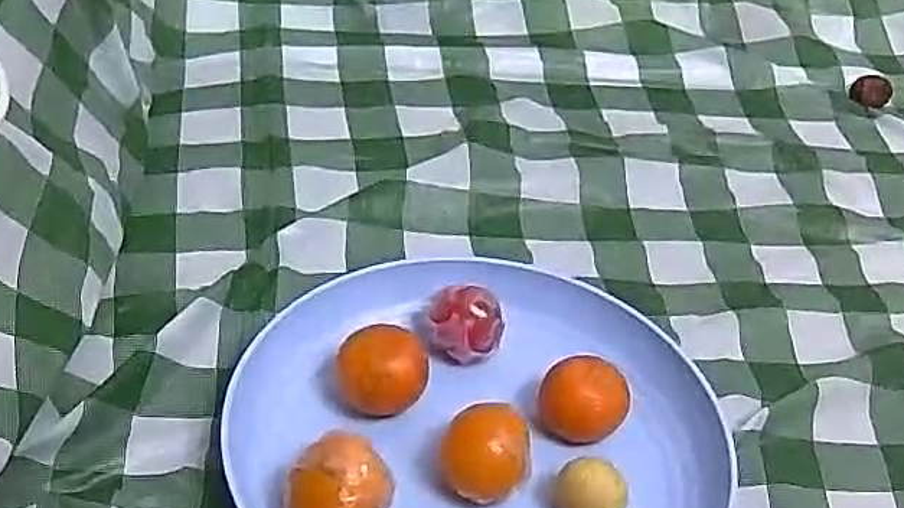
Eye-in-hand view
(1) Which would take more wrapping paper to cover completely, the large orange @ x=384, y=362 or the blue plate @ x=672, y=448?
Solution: the blue plate
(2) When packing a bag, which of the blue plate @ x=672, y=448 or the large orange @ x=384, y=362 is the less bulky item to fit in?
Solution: the large orange
